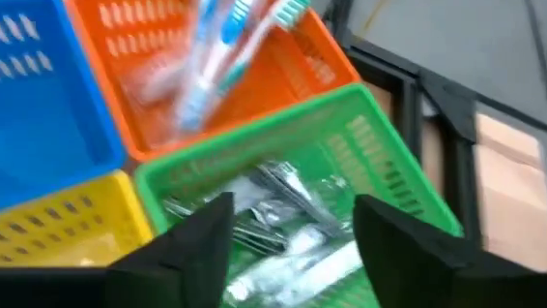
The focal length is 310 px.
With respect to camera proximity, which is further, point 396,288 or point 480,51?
point 480,51

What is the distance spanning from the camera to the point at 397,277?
0.257 feet

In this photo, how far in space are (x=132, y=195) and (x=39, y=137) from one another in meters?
0.093

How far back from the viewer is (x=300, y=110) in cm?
18.0

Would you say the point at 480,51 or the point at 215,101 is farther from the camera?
the point at 480,51

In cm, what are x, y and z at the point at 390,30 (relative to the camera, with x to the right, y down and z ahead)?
(67.5, -71.1, 181.1)

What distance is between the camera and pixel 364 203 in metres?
0.096

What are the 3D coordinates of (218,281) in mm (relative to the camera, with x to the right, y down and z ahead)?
(-15, 34, 84)

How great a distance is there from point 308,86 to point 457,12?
8.108ft

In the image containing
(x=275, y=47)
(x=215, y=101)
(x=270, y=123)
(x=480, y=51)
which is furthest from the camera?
(x=480, y=51)

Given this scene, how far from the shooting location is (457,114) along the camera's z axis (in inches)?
11.06

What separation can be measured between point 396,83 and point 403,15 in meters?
1.937

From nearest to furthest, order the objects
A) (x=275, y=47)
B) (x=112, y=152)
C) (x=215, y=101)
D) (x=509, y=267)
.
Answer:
(x=509, y=267), (x=112, y=152), (x=215, y=101), (x=275, y=47)

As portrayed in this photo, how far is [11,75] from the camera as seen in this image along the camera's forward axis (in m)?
0.181

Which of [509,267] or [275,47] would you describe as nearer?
[509,267]

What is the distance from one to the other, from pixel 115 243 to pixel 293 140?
0.125 meters

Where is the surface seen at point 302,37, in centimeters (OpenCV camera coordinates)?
(2.1, -8.4, 22.5)

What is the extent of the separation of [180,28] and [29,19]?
8.6 centimetres

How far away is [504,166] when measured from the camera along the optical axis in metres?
0.317

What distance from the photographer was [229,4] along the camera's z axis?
0.645 ft

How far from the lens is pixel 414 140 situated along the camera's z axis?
256 mm

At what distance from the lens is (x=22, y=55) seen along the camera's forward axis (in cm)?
17.7

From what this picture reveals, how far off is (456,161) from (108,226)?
10.44 inches
